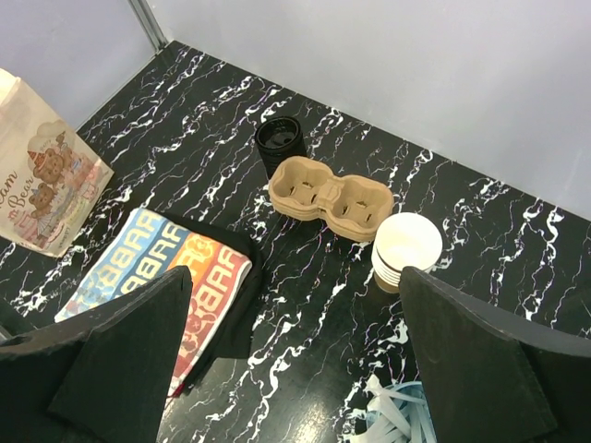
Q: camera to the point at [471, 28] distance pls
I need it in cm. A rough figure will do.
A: 49
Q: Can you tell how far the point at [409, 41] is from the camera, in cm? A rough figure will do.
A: 56
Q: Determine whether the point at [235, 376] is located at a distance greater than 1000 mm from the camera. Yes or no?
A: no
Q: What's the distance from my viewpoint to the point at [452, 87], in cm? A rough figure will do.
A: 59
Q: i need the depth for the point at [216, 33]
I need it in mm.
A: 834
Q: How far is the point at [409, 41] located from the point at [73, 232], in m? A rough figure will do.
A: 0.72
